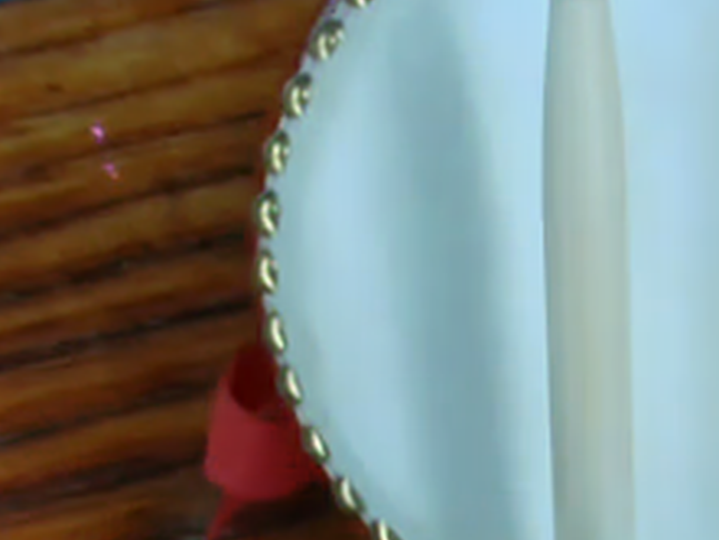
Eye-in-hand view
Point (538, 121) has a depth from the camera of 28.8 cm.
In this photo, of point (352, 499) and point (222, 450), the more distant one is point (222, 450).
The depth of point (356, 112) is 29.5 cm.
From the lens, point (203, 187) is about 42.0 cm away.
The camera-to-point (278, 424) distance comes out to 38.4 cm.
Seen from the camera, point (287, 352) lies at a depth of 30.6 cm.
